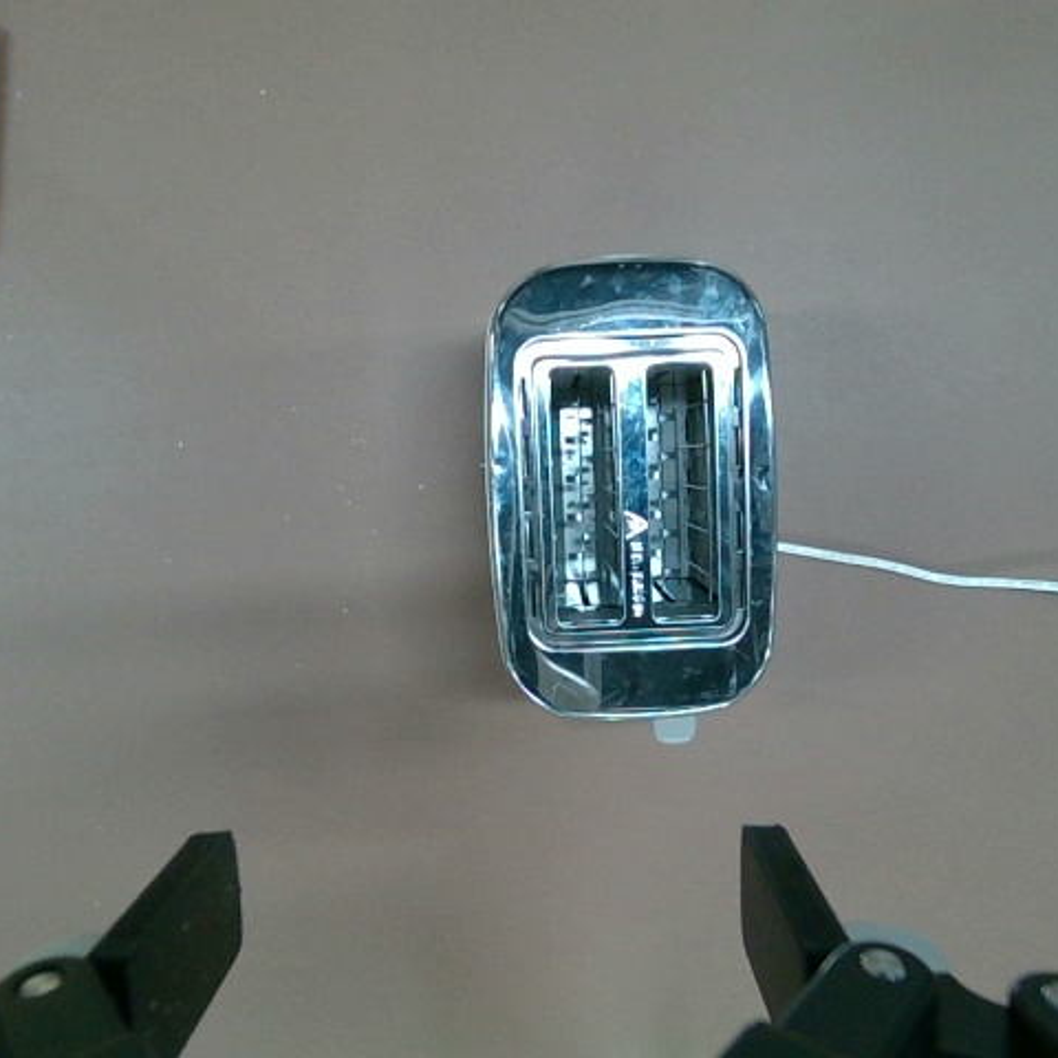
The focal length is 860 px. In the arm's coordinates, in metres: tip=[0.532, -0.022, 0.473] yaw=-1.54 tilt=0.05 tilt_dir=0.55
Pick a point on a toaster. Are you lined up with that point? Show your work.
Toaster: at (627, 391)
Where the gripper would land: (536, 603)
Offset right in the picture: about 0.049 m
Offset up in the picture: about 0.112 m
Picture right, in the arm's axes = (cos(yaw), sin(yaw)) = (cos(-1.54), sin(-1.54)) = (0.031, -1.000)
Picture up, in the arm's axes = (-sin(yaw), cos(yaw)) = (1.000, 0.031)
Move = offset right * picture right + offset up * picture up = 0.049 * (0.031, -1.000) + 0.112 * (1.000, 0.031) = (0.114, -0.046) m
Target = tip + move = (0.532, -0.022) + (0.114, -0.046) = (0.646, -0.068) m
Length of the move = sqrt(0.114^2 + (-0.046)^2) = 0.123 m
Lined up (within 0.02 m)? 0.123 >= 0.02, so no
